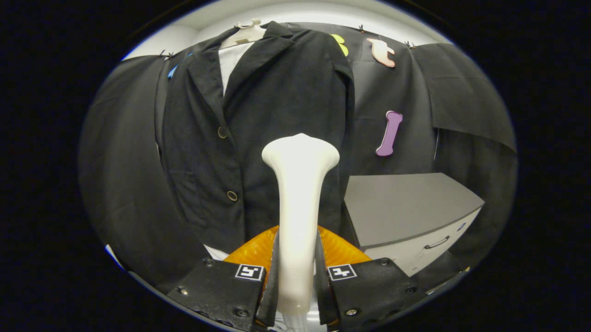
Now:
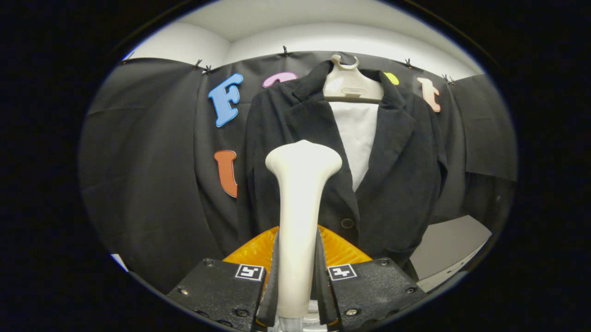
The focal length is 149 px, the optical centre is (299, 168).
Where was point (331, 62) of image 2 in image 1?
[237, 27]
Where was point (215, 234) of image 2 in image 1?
[179, 202]
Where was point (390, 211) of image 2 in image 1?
[264, 118]
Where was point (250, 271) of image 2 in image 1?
on the gripper
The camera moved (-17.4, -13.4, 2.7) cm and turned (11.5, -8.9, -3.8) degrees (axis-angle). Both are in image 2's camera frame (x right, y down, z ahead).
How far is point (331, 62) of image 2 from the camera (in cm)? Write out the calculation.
Match in image 1: (237, 27)
Lens distortion: too large to triangulate
Estimated depth ≈ 23.8 cm
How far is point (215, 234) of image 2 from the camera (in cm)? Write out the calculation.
Match in image 1: (179, 202)
Lens distortion: too large to triangulate
Estimated depth ≈ 78.9 cm
